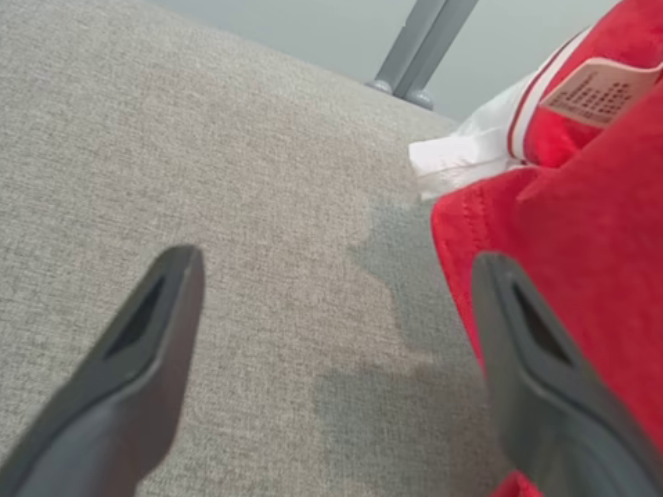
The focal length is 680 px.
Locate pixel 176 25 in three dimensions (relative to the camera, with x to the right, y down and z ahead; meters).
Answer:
(-0.095, -0.136, 0.406)

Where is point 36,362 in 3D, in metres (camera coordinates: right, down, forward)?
(-0.090, 0.035, 0.204)

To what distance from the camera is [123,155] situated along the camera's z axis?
284 millimetres

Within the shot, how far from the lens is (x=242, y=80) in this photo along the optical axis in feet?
1.25

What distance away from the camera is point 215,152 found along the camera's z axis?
313mm

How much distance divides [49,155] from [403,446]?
0.18 m

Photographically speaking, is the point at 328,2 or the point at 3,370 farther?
the point at 328,2

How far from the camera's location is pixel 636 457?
7.0cm

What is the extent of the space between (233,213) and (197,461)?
4.52 inches

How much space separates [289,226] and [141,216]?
0.07 meters

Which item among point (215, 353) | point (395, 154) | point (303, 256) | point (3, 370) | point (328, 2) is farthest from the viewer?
point (328, 2)

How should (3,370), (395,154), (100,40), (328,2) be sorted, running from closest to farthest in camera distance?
1. (3,370)
2. (100,40)
3. (395,154)
4. (328,2)

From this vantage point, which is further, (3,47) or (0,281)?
(3,47)

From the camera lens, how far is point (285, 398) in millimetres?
235

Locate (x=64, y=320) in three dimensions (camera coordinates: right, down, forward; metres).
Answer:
(-0.087, 0.024, 0.217)

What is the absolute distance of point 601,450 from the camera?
0.07 meters

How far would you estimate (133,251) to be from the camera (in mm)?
249

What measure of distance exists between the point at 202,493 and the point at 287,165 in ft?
0.58

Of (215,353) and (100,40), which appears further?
(100,40)

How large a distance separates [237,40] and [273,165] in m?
0.15

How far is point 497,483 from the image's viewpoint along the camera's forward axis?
0.25 meters

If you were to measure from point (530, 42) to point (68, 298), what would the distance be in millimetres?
692

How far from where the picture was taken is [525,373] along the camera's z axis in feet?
0.26
